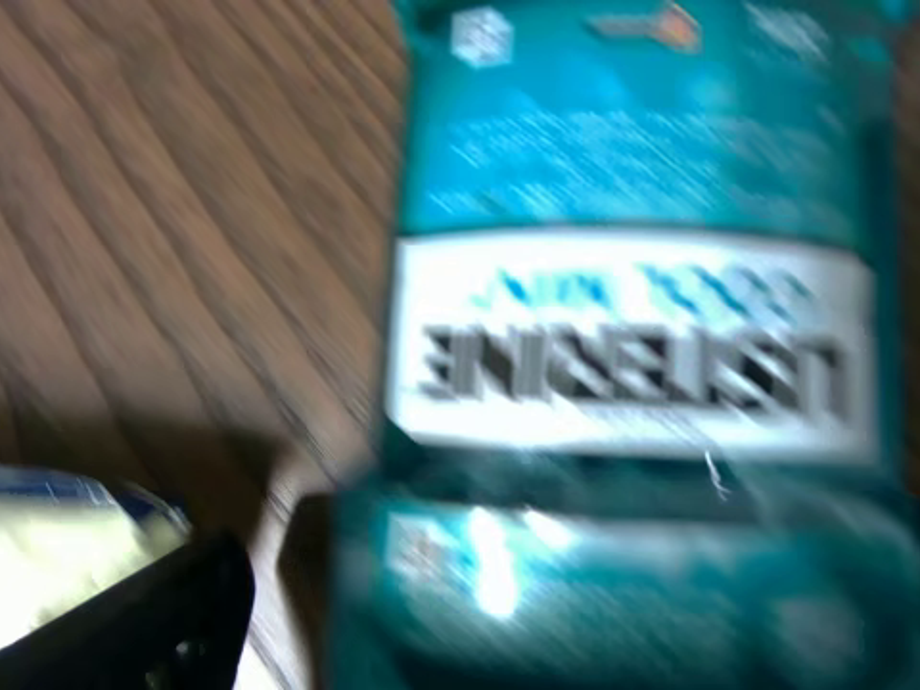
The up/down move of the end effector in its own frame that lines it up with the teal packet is 2.4 centimeters up.
